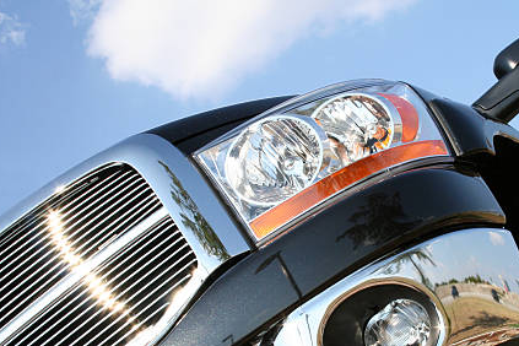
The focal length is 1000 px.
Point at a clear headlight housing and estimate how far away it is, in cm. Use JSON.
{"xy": [319, 150], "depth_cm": 179.4}
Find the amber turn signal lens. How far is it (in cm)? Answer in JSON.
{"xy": [341, 182], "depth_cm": 176.6}
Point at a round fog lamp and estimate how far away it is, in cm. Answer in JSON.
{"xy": [399, 335], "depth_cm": 168.1}
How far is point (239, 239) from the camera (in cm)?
177.1
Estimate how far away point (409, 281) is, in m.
1.650
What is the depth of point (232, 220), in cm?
179.9
